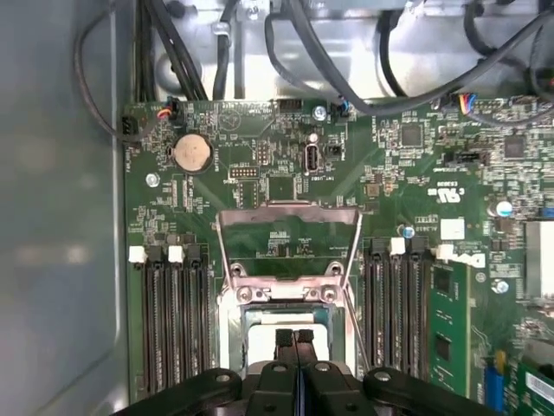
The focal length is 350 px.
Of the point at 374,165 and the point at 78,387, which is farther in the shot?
the point at 374,165

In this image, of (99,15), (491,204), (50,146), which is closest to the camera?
(50,146)

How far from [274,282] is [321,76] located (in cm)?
12.4

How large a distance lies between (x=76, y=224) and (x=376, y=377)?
0.136 metres

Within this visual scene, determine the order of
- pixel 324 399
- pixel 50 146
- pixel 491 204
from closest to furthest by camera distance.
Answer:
pixel 324 399, pixel 50 146, pixel 491 204

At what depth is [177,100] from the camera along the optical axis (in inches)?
7.46

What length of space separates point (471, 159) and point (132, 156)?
0.187 m

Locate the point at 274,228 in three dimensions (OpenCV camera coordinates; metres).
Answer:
(0.000, 0.009, 0.193)

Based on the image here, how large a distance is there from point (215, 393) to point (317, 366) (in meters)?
0.036

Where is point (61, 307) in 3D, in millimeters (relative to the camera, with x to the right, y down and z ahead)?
(-88, 39, 140)

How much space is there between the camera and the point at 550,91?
18.5 cm

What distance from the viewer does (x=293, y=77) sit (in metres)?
0.206

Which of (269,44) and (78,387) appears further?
(269,44)

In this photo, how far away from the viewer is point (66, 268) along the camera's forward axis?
0.470 ft

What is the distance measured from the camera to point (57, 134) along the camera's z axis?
139 millimetres

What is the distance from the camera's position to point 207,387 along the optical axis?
0.099m

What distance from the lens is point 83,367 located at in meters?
0.155

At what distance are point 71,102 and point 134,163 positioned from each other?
5.0 cm

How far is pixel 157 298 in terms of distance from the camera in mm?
193

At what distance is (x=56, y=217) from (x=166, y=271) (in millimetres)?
65

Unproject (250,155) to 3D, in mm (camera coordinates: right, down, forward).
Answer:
(-14, -32, 193)

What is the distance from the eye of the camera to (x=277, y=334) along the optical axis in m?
0.153

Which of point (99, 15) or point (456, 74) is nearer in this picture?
point (99, 15)
